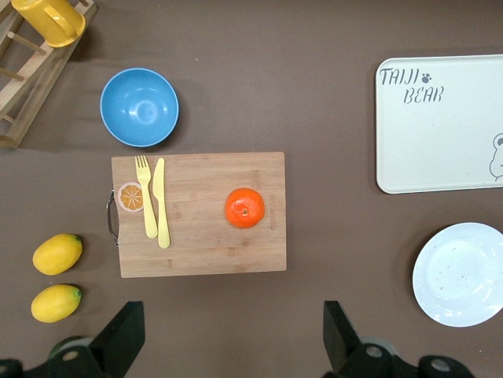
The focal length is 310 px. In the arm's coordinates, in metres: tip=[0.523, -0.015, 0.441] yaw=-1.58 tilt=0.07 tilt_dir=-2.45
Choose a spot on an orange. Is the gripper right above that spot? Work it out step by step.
Orange: at (245, 208)
Spot straight below the gripper: (239, 197)
Error right in the picture ≈ 0.011 m
Error up in the picture ≈ -0.018 m
Picture right, in the arm's axes = (cos(yaw), sin(yaw)) = (cos(-1.58), sin(-1.58)) = (-0.009, -1.000)
Picture up, in the arm's axes = (-sin(yaw), cos(yaw)) = (1.000, -0.009)
Move = error right * picture right + error up * picture up = 0.011 * (-0.009, -1.000) + (-0.018) * (1.000, -0.009) = (-0.018, -0.011) m
Goal = tip + move = (0.523, -0.015) + (-0.018, -0.011) = (0.505, -0.026) m
Length of the move = sqrt((-0.018)^2 + (-0.011)^2) = 0.021 m
Lined up (within 0.02 m)? 0.021 >= 0.02, so no
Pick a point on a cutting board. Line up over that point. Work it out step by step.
Cutting board: at (208, 246)
Spot straight below the gripper: (239, 197)
Error right in the picture ≈ -0.062 m
Error up in the picture ≈ -0.102 m
Picture right, in the arm's axes = (cos(yaw), sin(yaw)) = (cos(-1.58), sin(-1.58)) = (-0.009, -1.000)
Picture up, in the arm's axes = (-sin(yaw), cos(yaw)) = (1.000, -0.009)
Move = error right * picture right + error up * picture up = -0.062 * (-0.009, -1.000) + (-0.102) * (1.000, -0.009) = (-0.101, 0.063) m
Goal = tip + move = (0.523, -0.015) + (-0.101, 0.063) = (0.422, 0.048) m
Length of the move = sqrt((-0.101)^2 + 0.063^2) = 0.119 m
Lined up to begin with (within 0.02 m)? 0.119 >= 0.02, so no
